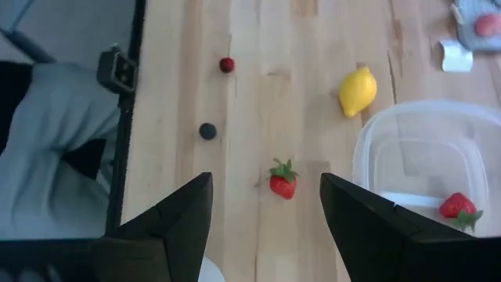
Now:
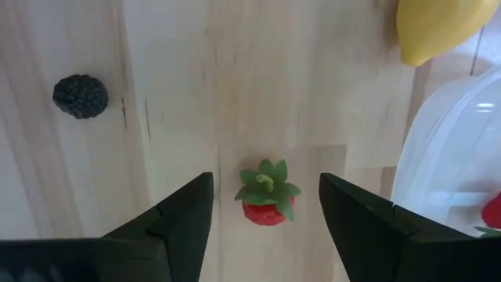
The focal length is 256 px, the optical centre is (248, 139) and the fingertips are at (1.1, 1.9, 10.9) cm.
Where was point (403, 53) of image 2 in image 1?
[345, 110]
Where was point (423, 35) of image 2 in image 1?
[348, 100]
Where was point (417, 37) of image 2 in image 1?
[349, 102]
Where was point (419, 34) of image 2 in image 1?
[349, 100]
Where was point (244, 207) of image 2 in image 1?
[270, 184]
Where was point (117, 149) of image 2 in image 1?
[215, 155]
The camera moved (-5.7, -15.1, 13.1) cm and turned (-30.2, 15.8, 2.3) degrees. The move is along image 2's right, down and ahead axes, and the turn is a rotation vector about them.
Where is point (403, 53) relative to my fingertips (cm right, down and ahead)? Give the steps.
In image 1: (345, 110)
Lens distortion: small
Corrected for the turn = (345, 110) rotated by (30.2, -15.8, -2.3) degrees = (277, -47)
Disparity in x = 277 − 403 = -126 px
Pixels from centre = 277 − 248 = 29 px
Depth = (focal length × move right − pixels from centre × move ahead) ÷ disparity = (256 × (-5.7) − 29 × 13.1) ÷ (-126) = (-1459.2 − 379.9) ÷ (-126) = -1839.1 ÷ (-126) = 14.6 cm
Right of the camera ≈ 9.0 cm
Down from the camera ≈ -5.0 cm
Offset = (right, down, depth) − fingertips = (9.0, -5.0, 14.6) − (1.1, 1.9, 10.9) = (7.9, -6.9, 3.7) cm
Between the fingers? no
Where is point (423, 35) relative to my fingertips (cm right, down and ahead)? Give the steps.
In image 1: (348, 100)
Lens distortion: small
Corrected for the turn = (348, 100) rotated by (30.2, -15.8, -2.3) degrees = (281, -61)
Disparity in x = 281 − 423 = -142 px
Pixels from centre = 281 − 248 = 33 px
Depth = (focal length × move right − pixels from centre × move ahead) ÷ disparity = (256 × (-5.7) − 33 × 13.1) ÷ (-142) = (-1459.2 − 432.3) ÷ (-142) = -1891.5 ÷ (-142) = 13.3 cm
Right of the camera = (x − centre x) × depth ÷ focal length = (423 − 248) × 13.3 ÷ 256 = 9.1 cm
Down from the camera = (y − centre y) × depth ÷ focal length = (35 − 139) × 13.3 ÷ 256 = -5.4 cm
Offset = (right, down, depth) − fingertips = (9.1, -5.4, 13.3) − (1.1, 1.9, 10.9) = (8.0, -7.3, 2.4) cm
Between the fingers? no
